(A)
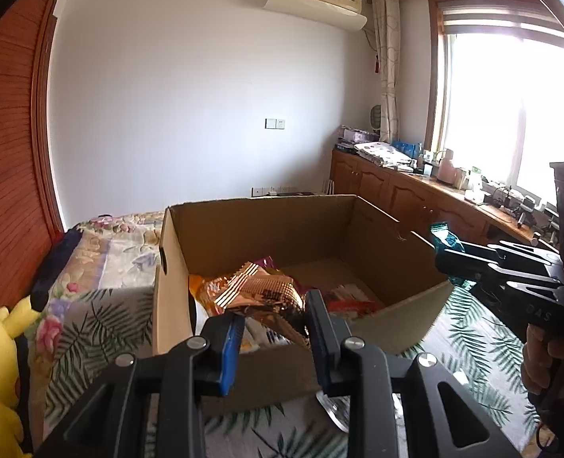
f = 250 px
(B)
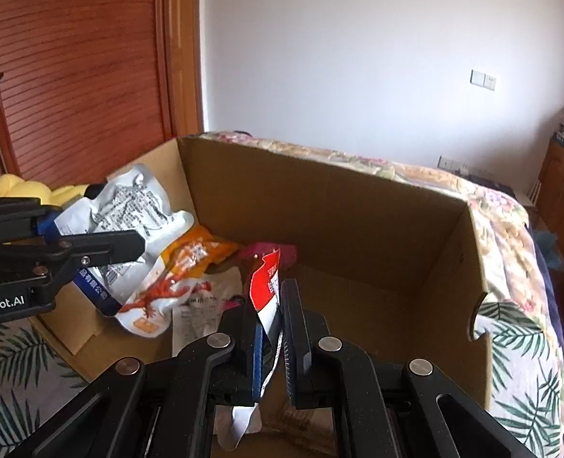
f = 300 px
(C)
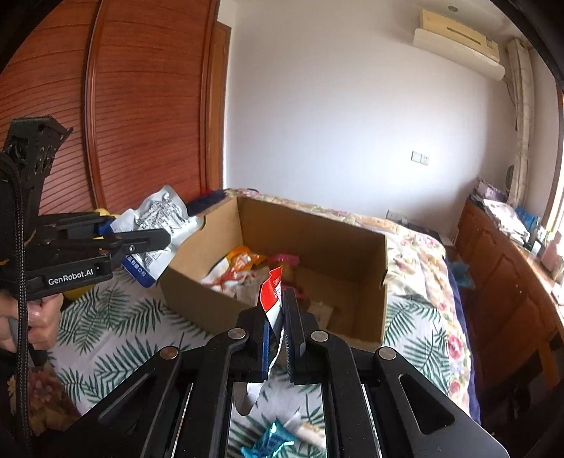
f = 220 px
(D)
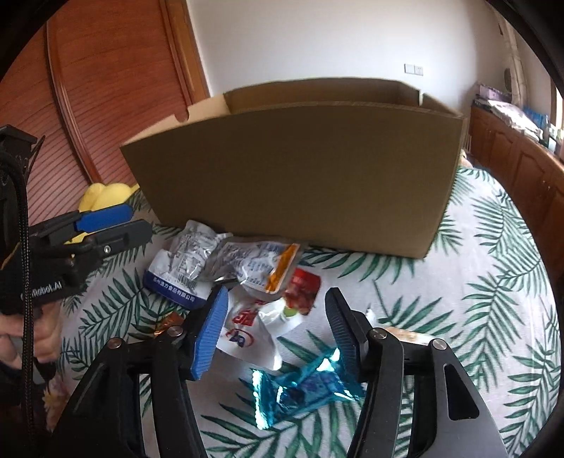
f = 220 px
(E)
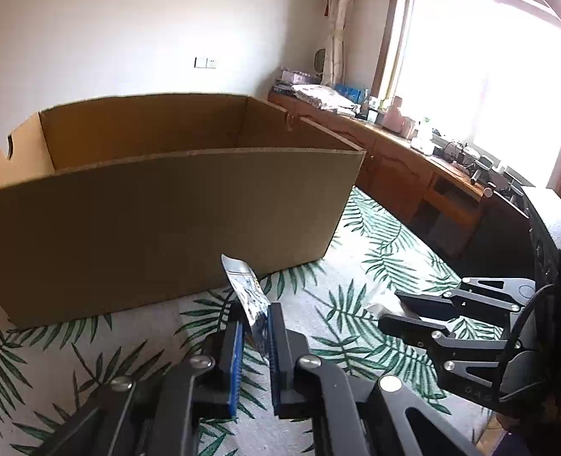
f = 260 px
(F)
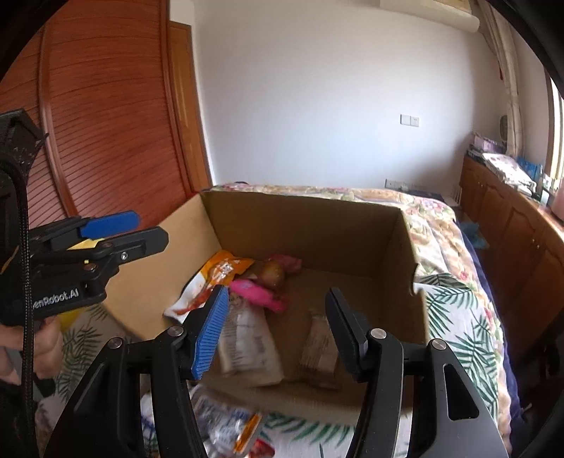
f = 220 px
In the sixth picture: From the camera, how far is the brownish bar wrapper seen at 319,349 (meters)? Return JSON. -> {"result_m": 0.21}
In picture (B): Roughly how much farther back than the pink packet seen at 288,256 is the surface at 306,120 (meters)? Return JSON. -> {"result_m": 1.63}
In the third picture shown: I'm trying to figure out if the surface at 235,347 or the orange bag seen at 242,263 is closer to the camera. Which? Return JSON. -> {"result": "surface at 235,347"}
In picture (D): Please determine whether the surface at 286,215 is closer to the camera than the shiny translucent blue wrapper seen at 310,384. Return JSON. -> {"result": false}
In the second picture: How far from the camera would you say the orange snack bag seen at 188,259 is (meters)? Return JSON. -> {"result_m": 0.30}
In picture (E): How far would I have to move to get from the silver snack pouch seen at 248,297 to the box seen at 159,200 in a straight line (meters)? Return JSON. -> {"result_m": 0.07}
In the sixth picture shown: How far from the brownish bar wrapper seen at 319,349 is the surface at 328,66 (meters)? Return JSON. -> {"result_m": 1.90}
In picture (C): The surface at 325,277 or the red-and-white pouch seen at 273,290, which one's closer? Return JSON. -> {"result": "red-and-white pouch seen at 273,290"}
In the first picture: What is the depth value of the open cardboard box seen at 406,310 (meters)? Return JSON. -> {"result_m": 0.18}
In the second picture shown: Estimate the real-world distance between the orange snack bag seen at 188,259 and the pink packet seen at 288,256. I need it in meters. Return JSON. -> {"result_m": 0.11}
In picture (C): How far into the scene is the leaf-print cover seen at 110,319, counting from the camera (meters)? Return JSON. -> {"result_m": 0.27}
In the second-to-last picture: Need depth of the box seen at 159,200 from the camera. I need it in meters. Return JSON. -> {"result_m": 0.13}
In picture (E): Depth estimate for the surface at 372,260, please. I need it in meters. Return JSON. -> {"result_m": 0.30}
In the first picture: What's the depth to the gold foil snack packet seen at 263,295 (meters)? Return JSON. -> {"result_m": 0.10}
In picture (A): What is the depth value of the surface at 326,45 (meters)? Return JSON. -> {"result_m": 1.70}
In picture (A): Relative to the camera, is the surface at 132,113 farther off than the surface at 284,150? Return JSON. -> {"result": false}
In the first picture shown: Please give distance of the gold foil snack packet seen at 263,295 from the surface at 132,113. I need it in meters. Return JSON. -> {"result_m": 1.96}
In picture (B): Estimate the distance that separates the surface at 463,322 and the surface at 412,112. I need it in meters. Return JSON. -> {"result_m": 1.80}
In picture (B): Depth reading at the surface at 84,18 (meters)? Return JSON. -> {"result_m": 0.58}
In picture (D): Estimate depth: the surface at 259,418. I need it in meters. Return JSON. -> {"result_m": 0.09}
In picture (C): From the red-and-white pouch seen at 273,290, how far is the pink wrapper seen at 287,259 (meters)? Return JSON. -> {"result_m": 0.31}
